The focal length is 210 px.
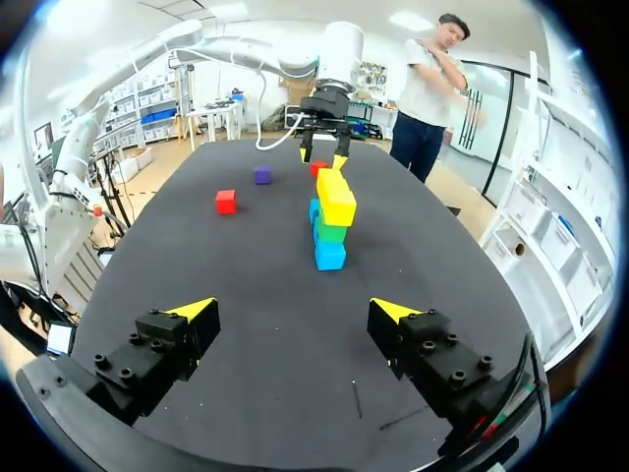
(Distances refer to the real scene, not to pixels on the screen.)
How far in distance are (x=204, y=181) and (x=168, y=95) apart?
14.336 ft

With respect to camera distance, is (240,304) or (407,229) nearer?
(240,304)

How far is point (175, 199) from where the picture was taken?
366 millimetres

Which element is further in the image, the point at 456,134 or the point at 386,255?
the point at 456,134

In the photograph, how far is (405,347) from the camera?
0.063m

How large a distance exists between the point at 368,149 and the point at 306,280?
610 mm

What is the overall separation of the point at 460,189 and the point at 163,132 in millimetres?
5781

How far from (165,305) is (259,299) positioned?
0.115 m

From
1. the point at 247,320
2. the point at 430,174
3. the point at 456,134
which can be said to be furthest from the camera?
the point at 456,134

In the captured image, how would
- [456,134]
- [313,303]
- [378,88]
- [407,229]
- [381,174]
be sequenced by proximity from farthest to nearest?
1. [378,88]
2. [456,134]
3. [381,174]
4. [407,229]
5. [313,303]

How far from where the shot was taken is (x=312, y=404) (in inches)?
5.15

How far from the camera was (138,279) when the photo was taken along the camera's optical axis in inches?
8.31

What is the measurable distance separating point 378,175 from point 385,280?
1.134 ft

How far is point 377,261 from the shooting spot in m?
0.270

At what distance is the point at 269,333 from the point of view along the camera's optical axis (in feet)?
0.609

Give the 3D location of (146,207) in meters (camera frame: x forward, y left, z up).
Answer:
(0.338, 0.314, 0.044)

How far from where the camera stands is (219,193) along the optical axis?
1.078 ft

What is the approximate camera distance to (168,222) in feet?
1.008

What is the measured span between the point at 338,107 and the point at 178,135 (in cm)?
420.8

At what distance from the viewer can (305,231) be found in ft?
1.023

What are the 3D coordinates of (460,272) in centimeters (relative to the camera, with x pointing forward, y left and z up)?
(25.3, -25.2, -6.9)

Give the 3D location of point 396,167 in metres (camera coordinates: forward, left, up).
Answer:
(0.571, -0.292, 0.189)

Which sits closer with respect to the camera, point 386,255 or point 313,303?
point 313,303
